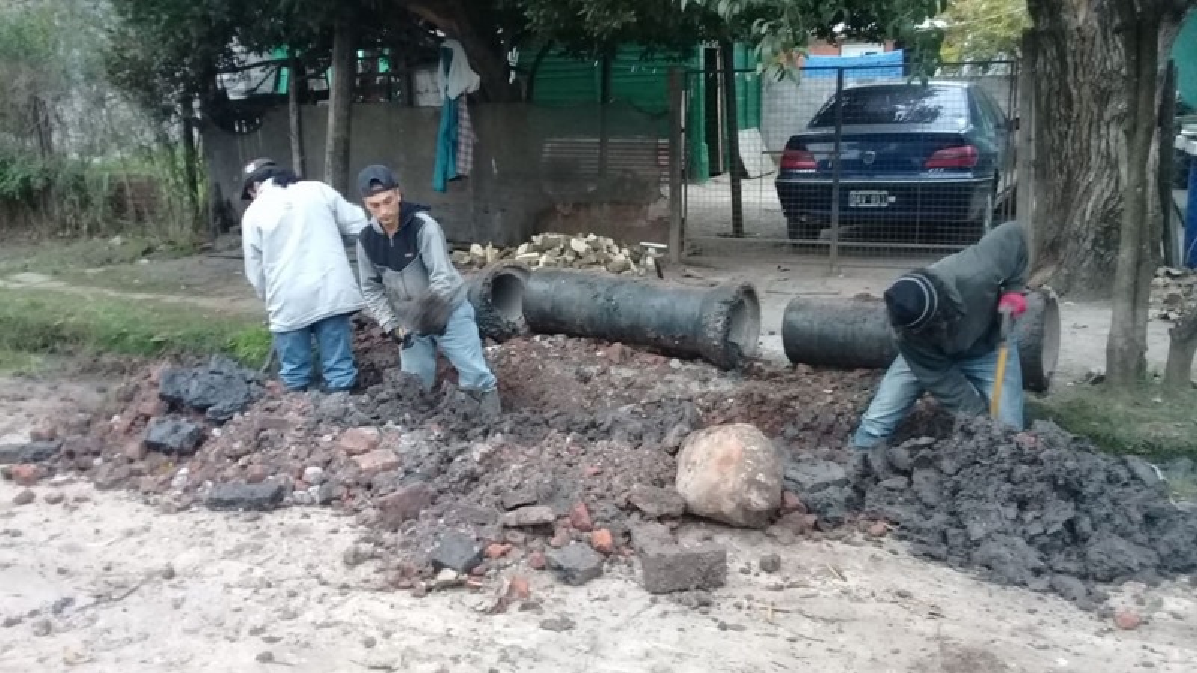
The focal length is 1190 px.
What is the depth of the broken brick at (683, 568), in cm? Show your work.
Edge pixels: (641, 572), (727, 562)
Real span ~ 34.7 cm
Apparent span = sqrt((727 - 641)**2 + (572 - 562)**2) = 87 px
Depth = focal length * real span / apparent span = 1190 * 34.7 / 87 = 474.6 cm
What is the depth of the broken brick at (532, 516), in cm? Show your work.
Edge pixels: (500, 519), (555, 514)
Real span ~ 23.8 cm
Apparent span = sqrt((555 - 500)**2 + (519 - 514)**2) = 55 px
Depth = focal length * real span / apparent span = 1190 * 23.8 / 55 = 514.9 cm
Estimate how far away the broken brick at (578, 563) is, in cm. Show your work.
Edge pixels: (546, 563), (604, 563)
Real span ~ 23.7 cm
Apparent span = 604 - 546 = 58 px
Depth = focal length * real span / apparent span = 1190 * 23.7 / 58 = 486.3 cm
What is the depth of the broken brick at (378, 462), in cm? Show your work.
Edge pixels: (357, 466), (396, 454)
Real span ~ 20.3 cm
Apparent span = sqrt((396 - 357)**2 + (466 - 454)**2) = 41 px
Depth = focal length * real span / apparent span = 1190 * 20.3 / 41 = 589.2 cm
